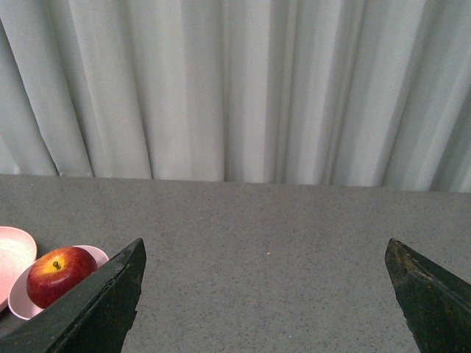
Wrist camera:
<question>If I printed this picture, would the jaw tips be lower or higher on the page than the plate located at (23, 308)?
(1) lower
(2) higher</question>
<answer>(2) higher</answer>
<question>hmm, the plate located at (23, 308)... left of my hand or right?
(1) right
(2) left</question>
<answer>(2) left</answer>
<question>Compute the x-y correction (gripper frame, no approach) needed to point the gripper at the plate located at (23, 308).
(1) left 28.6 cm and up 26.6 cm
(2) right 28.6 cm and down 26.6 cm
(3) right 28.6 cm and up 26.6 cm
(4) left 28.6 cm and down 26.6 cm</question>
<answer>(4) left 28.6 cm and down 26.6 cm</answer>
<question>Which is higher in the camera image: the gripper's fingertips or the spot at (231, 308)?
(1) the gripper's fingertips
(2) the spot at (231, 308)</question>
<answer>(1) the gripper's fingertips</answer>
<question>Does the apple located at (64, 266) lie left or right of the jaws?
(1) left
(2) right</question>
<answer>(1) left</answer>
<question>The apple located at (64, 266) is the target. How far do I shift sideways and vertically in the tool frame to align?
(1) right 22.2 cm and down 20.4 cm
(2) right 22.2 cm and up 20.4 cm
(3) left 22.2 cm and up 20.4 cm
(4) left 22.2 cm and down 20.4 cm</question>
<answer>(4) left 22.2 cm and down 20.4 cm</answer>
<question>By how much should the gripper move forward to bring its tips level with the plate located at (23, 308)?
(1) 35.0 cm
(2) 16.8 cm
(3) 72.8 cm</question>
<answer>(2) 16.8 cm</answer>
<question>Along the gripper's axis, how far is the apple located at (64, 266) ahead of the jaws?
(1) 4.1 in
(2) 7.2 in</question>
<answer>(2) 7.2 in</answer>
